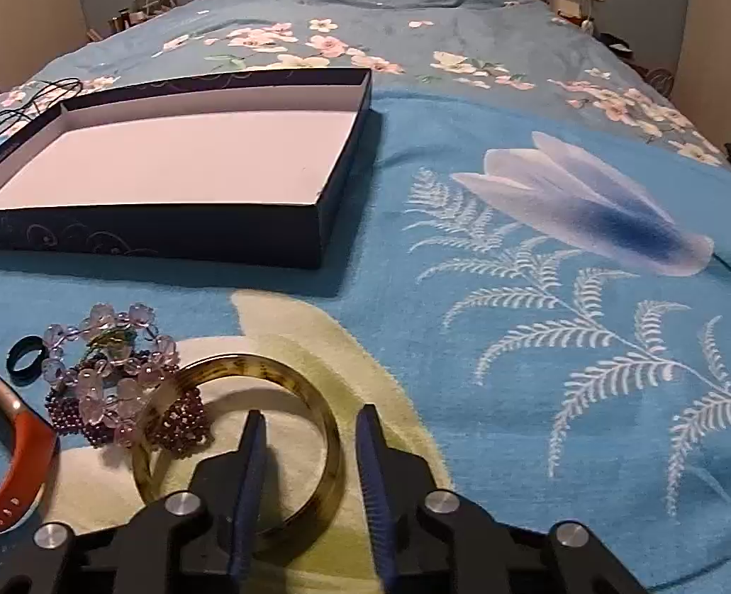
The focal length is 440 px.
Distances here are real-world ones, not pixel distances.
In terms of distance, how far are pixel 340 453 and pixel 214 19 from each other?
109.2 cm

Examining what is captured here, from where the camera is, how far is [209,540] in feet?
0.223

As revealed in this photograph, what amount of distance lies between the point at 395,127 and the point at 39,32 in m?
2.861

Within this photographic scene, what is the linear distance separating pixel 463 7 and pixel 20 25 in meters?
2.403

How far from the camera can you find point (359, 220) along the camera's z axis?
0.207 meters

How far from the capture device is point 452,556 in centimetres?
6.3

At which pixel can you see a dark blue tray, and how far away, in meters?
[136, 232], 0.178 meters

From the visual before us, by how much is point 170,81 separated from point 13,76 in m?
2.535

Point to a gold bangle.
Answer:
[299,392]

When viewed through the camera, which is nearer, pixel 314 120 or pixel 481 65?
pixel 314 120

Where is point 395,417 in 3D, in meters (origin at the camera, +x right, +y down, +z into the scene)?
(0.010, 0.038, 0.133)

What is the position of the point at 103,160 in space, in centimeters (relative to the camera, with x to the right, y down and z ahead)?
(-19.0, -10.5, 26.9)

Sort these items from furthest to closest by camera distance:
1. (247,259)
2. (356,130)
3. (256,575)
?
(356,130), (247,259), (256,575)

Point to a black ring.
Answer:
(25, 357)

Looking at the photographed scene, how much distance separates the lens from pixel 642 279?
0.181 m

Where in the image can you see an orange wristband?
[23, 462]

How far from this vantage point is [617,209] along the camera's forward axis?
0.720 ft

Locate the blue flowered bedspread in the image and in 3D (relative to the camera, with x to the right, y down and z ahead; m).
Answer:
(553, 264), at (0.086, -0.015, 0.186)

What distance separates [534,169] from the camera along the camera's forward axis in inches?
9.62

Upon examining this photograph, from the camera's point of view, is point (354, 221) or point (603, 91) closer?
point (354, 221)

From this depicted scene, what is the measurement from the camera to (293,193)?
225 mm

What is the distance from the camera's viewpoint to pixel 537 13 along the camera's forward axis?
1.181 m
